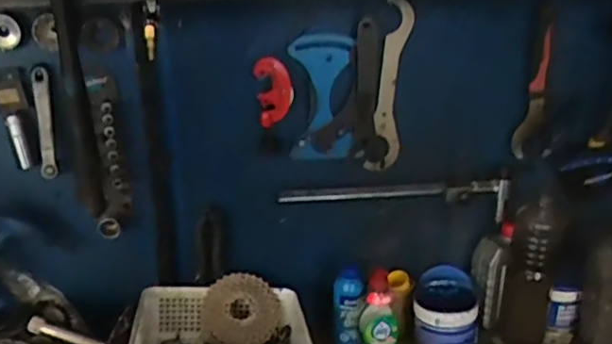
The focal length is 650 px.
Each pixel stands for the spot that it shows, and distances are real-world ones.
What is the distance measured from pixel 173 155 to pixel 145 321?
0.274m

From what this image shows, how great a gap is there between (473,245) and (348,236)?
0.213 meters

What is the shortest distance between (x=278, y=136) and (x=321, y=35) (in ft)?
0.570

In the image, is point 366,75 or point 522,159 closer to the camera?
point 366,75

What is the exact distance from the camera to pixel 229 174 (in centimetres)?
100.5

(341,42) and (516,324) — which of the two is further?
(516,324)

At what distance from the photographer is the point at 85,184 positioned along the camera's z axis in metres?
0.791

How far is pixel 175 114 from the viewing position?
3.184 ft

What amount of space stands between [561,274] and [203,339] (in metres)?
0.565

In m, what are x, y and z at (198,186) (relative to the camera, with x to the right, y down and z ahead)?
(-0.165, 0.022, 1.005)

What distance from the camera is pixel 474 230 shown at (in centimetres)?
108.3

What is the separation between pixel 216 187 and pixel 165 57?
0.210 meters

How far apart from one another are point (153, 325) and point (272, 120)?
376mm

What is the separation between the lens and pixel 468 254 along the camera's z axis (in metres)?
1.120

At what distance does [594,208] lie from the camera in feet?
3.569

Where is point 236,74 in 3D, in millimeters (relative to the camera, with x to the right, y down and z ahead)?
(-99, -138, 927)

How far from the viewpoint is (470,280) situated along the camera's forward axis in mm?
1094

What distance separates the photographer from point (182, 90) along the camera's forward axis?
953 mm

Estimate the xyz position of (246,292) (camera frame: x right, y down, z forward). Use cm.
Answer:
(-9.3, 19.1, 103.1)

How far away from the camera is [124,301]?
3.340ft

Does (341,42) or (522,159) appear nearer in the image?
(341,42)
